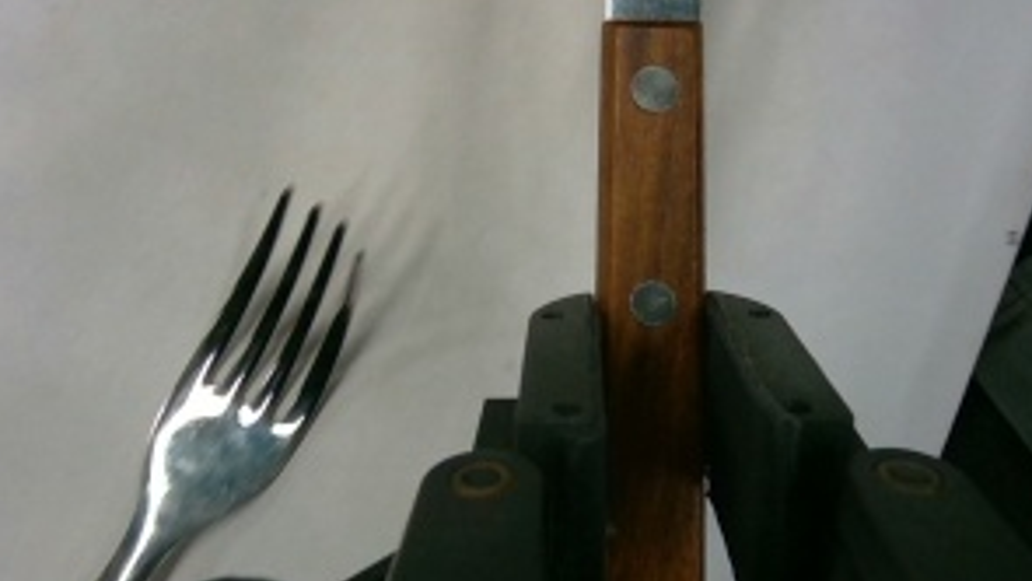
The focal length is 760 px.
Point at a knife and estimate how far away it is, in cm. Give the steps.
Position in the image: (652, 183)
Edges: (599, 304), (701, 304)
Size in the image = 701 - 599 = 102 px
Physical size ≈ 1.2 cm
Depth = focal length × physical size / size in the image = 760 × 1.2 / 102 = 8.9 cm
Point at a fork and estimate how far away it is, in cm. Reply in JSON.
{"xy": [222, 446], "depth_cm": 14.0}
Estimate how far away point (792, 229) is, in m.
0.154
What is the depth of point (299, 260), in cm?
14.4
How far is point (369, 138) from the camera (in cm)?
14.6
